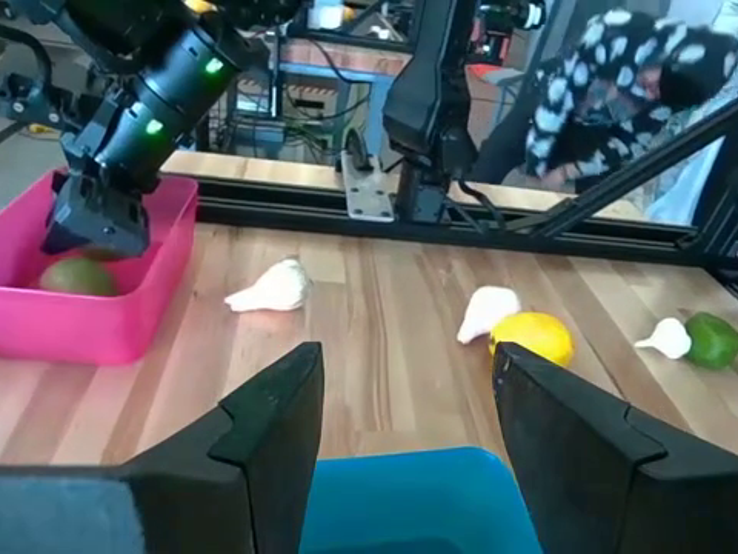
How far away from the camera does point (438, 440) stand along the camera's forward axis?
1.106ft

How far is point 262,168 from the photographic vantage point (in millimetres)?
637

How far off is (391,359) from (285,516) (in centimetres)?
32.6

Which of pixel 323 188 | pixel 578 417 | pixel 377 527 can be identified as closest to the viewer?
pixel 578 417

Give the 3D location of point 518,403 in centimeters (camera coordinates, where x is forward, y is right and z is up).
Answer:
(9.2, 2.8, -2.3)

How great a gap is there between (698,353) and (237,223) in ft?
1.503

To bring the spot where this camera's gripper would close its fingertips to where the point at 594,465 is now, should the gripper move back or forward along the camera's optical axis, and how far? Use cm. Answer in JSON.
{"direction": "back", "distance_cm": 4.1}

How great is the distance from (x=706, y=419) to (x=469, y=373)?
7.51 inches

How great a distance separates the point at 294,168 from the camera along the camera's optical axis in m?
0.650

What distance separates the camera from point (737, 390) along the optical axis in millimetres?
426

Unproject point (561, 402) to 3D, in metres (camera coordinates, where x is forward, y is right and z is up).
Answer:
(0.076, 0.030, -0.019)

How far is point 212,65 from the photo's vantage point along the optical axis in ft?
1.058

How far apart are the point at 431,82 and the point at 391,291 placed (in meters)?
0.198

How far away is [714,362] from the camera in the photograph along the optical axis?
1.412 ft

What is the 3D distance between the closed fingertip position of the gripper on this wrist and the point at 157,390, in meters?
0.280

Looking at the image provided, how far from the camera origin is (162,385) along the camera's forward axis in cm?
34.1

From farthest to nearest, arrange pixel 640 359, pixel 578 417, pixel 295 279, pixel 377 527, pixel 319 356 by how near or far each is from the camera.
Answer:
pixel 640 359 > pixel 295 279 > pixel 377 527 > pixel 319 356 > pixel 578 417

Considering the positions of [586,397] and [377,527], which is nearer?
[586,397]

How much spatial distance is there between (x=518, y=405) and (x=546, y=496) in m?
0.016

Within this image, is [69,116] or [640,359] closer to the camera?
[69,116]

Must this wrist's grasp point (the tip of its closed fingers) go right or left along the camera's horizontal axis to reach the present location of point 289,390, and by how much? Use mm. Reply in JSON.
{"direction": "left", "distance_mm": 23}

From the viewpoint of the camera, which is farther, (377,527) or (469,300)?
(469,300)

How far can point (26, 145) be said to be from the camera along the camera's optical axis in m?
2.615

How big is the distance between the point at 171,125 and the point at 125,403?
188 millimetres

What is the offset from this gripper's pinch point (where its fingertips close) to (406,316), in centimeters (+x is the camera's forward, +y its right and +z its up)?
(33.6, 2.3, -1.5)

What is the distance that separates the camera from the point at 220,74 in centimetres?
32.9

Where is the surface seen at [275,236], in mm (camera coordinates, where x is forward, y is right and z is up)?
(524, -98, 43)
